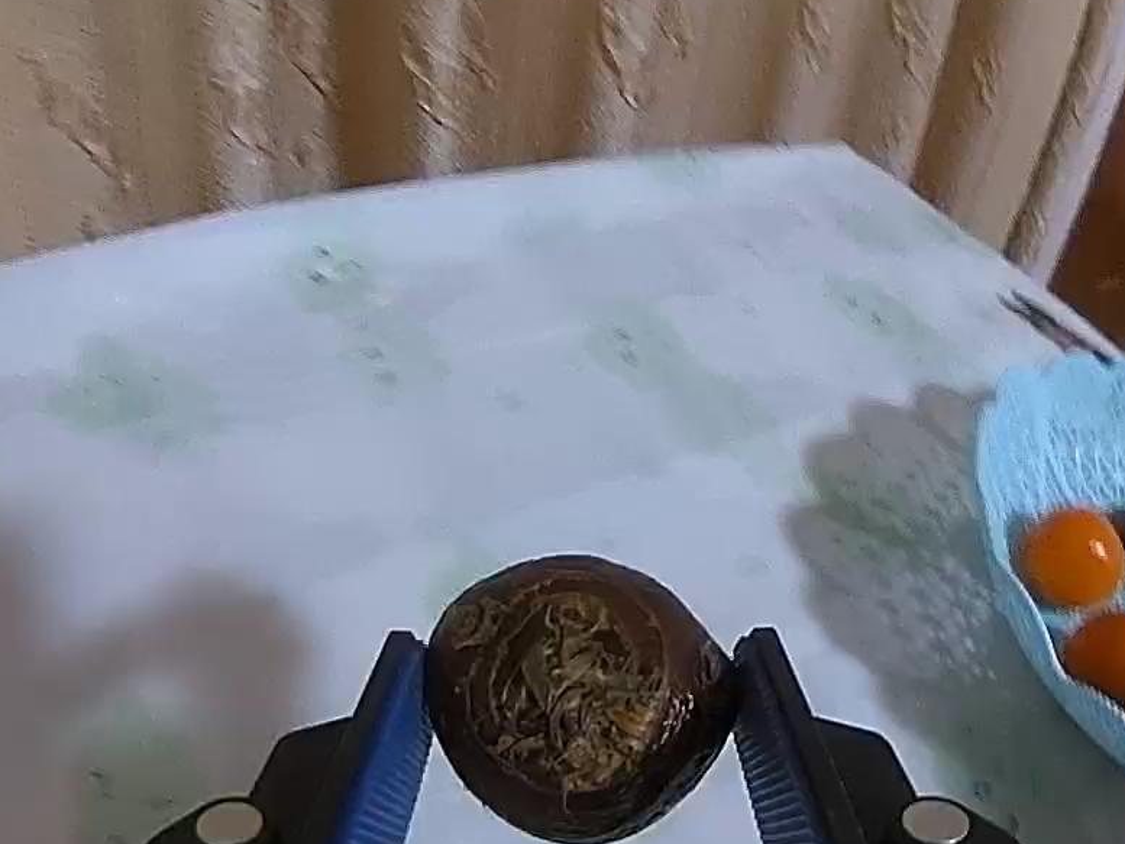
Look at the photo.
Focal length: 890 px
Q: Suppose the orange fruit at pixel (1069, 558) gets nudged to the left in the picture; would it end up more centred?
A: yes
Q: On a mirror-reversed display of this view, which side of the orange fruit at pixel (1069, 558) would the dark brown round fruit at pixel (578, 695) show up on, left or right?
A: right
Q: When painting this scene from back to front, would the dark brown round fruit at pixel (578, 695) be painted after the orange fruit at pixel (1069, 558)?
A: yes
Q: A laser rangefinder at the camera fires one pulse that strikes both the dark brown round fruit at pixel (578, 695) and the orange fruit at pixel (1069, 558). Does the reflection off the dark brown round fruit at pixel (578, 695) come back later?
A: no
